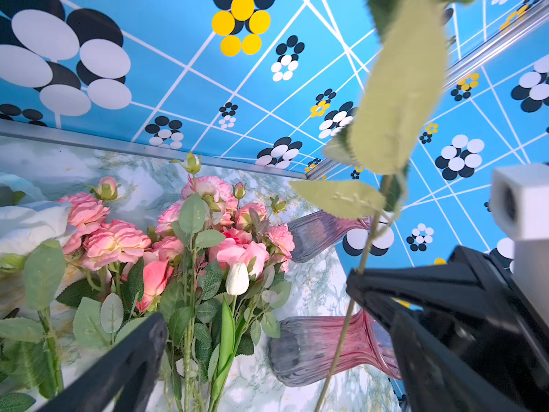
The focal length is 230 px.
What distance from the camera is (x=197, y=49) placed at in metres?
0.35

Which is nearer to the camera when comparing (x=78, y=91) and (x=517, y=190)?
(x=517, y=190)

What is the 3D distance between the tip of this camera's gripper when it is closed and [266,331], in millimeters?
338

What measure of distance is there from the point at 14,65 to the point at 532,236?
516 millimetres

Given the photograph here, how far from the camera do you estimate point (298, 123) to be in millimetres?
613

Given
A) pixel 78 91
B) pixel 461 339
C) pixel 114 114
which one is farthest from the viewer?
pixel 114 114

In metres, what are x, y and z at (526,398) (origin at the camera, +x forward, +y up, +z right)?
(0.126, -0.095, 0.133)

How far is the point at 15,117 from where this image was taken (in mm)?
331

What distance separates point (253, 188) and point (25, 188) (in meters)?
0.44

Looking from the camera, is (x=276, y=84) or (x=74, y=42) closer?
(x=74, y=42)

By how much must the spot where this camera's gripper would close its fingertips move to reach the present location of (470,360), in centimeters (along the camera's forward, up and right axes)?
(4.3, -4.0, 11.6)

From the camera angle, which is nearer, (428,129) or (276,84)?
(276,84)

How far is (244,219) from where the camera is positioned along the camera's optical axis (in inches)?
19.13

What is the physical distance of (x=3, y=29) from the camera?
247mm

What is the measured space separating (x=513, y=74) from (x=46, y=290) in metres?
0.97

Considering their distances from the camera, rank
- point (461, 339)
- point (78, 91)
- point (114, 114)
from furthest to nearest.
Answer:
point (114, 114) → point (78, 91) → point (461, 339)

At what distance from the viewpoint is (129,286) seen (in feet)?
0.98

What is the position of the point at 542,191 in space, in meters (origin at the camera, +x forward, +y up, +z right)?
(0.109, 0.007, 0.128)

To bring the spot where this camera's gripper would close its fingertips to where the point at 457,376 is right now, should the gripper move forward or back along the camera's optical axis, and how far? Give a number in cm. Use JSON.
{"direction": "back", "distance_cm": 3.2}

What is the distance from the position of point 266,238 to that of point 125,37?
367 millimetres

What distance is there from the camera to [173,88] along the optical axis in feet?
1.28

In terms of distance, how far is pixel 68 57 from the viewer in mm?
292

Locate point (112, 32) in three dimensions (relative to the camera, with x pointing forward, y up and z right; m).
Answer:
(0.286, 0.211, -0.210)

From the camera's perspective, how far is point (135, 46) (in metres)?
0.31

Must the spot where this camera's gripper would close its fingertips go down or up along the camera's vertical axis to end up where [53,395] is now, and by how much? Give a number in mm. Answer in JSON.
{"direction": "down", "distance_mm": 115}

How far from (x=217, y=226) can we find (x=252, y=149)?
285mm

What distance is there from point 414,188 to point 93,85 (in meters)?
0.80
